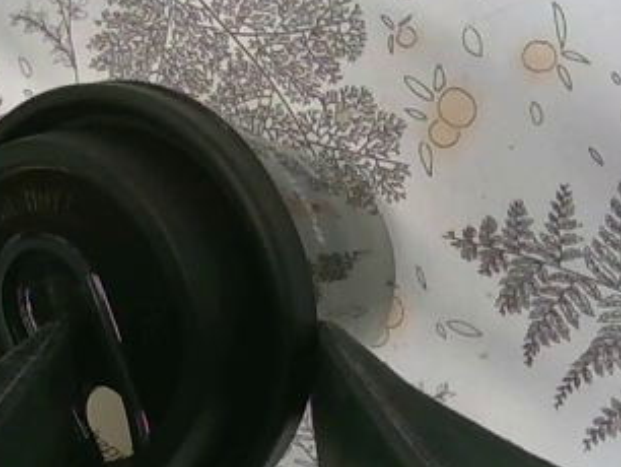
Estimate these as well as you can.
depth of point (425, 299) 231 millimeters
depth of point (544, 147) 217 millimeters
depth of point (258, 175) 140 millimeters
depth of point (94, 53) 266 millimeters
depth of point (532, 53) 217 millimeters
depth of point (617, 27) 210 millimeters
